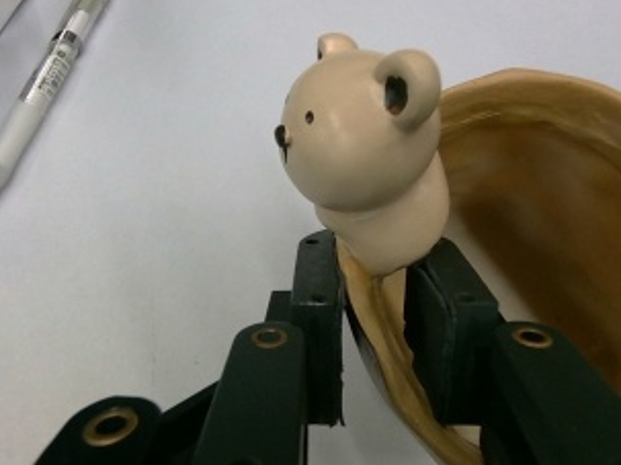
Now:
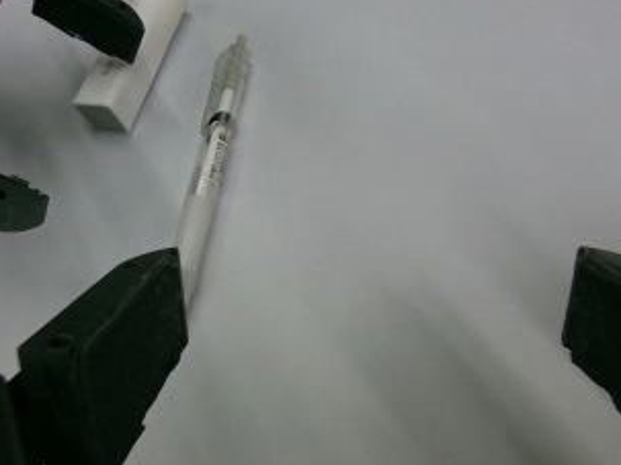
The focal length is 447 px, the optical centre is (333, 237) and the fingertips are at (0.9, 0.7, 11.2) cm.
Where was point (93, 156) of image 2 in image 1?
out of view
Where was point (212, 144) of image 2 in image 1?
[49, 59]
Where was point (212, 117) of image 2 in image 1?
[56, 35]
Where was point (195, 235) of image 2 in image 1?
[15, 137]
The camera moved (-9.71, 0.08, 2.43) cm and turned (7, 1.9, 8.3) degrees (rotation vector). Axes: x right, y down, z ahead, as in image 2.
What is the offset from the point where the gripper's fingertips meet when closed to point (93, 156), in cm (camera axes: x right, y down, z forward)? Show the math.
In image 1: out of view, so can't triangulate
Depth ≈ 20.2 cm
Right of the camera = (x − centre x) × depth ÷ focal length = (93 − 333) × 20.2 ÷ 447 = -10.8 cm
Down from the camera = (y − centre y) × depth ÷ focal length = (156 − 237) × 20.2 ÷ 447 = -3.7 cm
From the fingertips = (right, down, depth) − fingertips = (-10.8, -3.7, 20.2) − (0.9, 0.7, 11.2) = (-11.7, -4.4, 9.0) cm
Would closing now pinch that exact spot? no
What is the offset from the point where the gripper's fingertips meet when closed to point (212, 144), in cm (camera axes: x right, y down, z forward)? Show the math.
In image 1: (49, 59)
Lens distortion: small
Corrected for the turn = (49, 59) rotated by (-7, -1.9, -8.3) degrees = (19, 159)
Disparity in x = 19 − 212 = -193 px
Pixels from centre = 19 − 333 = -314 px
Depth = (focal length × move right − pixels from centre × move ahead) ÷ disparity = (447 × (-9.71) − (-314) × 2.43) ÷ (-193) = (-4340.37 − (-763.02)) ÷ (-193) = -3577.35 ÷ (-193) = 18.5 cm
Right of the camera = (x − centre x) × depth ÷ focal length = (212 − 333) × 18.5 ÷ 447 = -5.0 cm
Down from the camera = (y − centre y) × depth ÷ focal length = (144 − 237) × 18.5 ÷ 447 = -3.8 cm
From the fingertips = (right, down, depth) − fingertips = (-5.0, -3.8, 18.5) − (0.9, 0.7, 11.2) = (-5.9, -4.5, 7.3) cm
Would closing now pinch that exact spot? no
